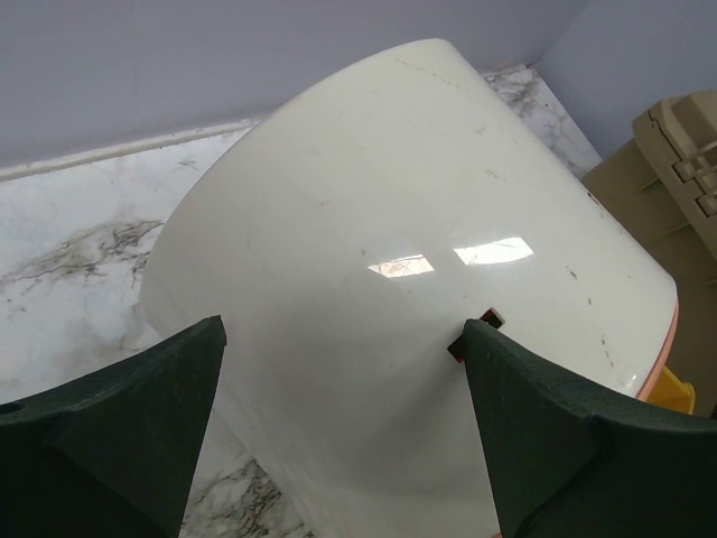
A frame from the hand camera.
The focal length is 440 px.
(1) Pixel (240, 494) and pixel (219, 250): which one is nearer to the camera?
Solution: pixel (219, 250)
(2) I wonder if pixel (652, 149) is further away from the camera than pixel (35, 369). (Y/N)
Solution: Y
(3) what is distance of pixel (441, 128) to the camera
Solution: 16 cm
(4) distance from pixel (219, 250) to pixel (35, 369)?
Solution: 23 cm
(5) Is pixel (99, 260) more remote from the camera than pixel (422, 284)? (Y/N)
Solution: Y
